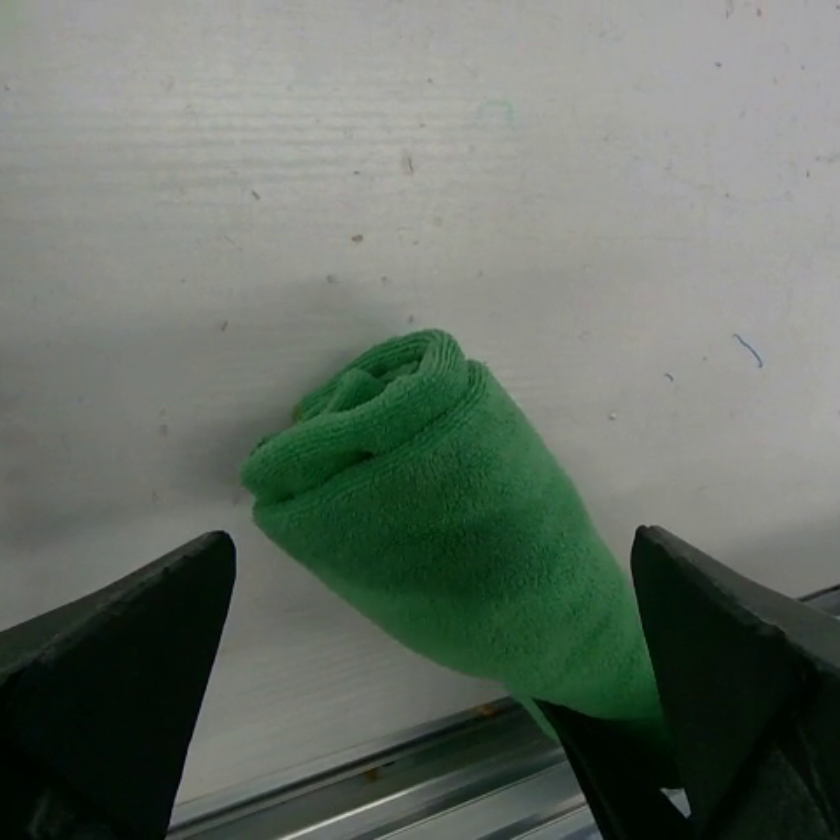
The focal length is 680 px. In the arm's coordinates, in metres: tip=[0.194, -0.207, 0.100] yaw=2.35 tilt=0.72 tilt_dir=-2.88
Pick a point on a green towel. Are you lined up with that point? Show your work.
Green towel: at (412, 485)
Spot straight below the gripper: (401, 505)
Gap right in the picture ≈ 0.003 m
Gap up in the picture ≈ 0.006 m
Picture right, in the arm's axes = (cos(yaw), sin(yaw)) = (cos(2.35), sin(2.35)) = (-0.703, 0.711)
Picture up, in the arm's axes = (-sin(yaw), cos(yaw)) = (-0.711, -0.703)
Move = gap right * picture right + gap up * picture up = 0.003 * (-0.703, 0.711) + 0.006 * (-0.711, -0.703) = (-0.006, -0.002) m
New position = tip + move = (0.194, -0.207) + (-0.006, -0.002) = (0.188, -0.209) m
Distance to move = sqrt((-0.006)^2 + (-0.002)^2) = 0.006 m
Lined up (within 0.02 m)? 0.006 < 0.02, so yes
